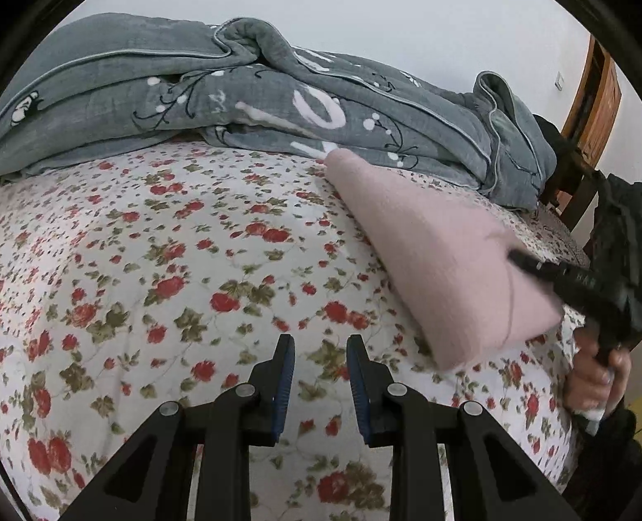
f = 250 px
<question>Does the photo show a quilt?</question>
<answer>Yes</answer>
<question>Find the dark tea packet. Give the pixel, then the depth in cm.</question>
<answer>I can't find the dark tea packet in this picture.</answer>
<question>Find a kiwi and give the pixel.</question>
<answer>There isn't a kiwi in this view.</answer>
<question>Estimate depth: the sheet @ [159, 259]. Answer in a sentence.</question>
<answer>It's roughly 17.4 cm from the lens.</answer>
